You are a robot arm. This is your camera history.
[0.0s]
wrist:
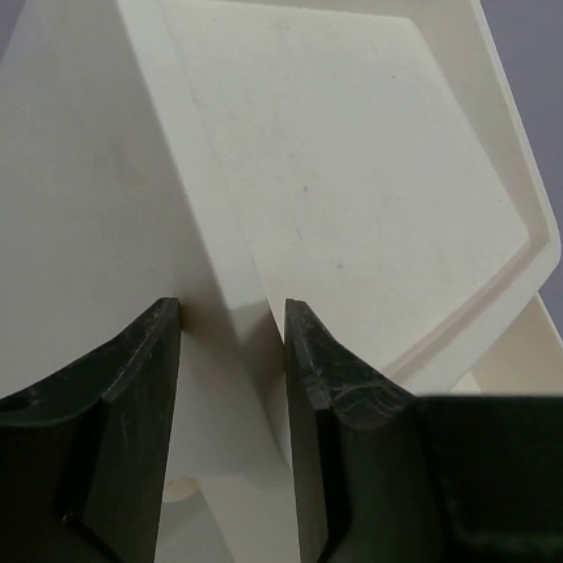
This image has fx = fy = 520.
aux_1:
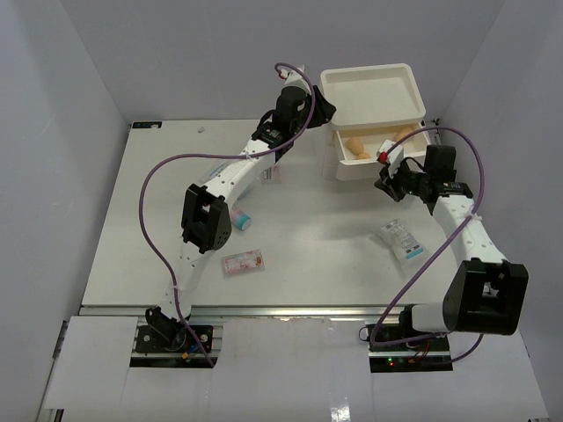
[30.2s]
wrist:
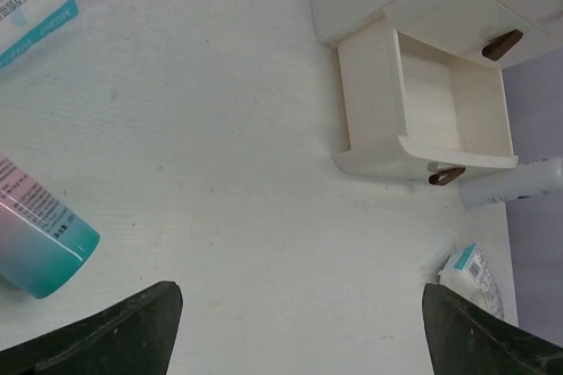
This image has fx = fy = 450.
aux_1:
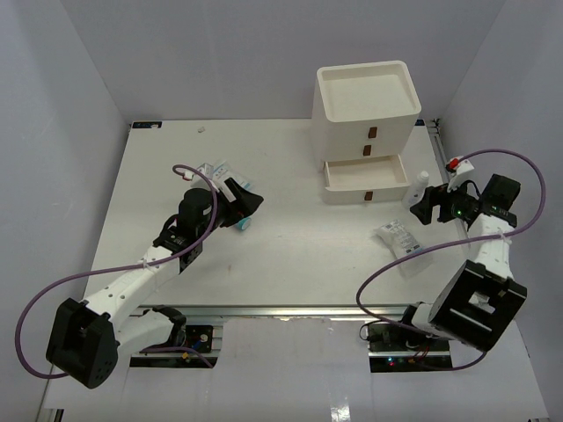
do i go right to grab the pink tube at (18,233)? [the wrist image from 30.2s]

no

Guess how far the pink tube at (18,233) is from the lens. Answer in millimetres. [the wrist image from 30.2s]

203 mm

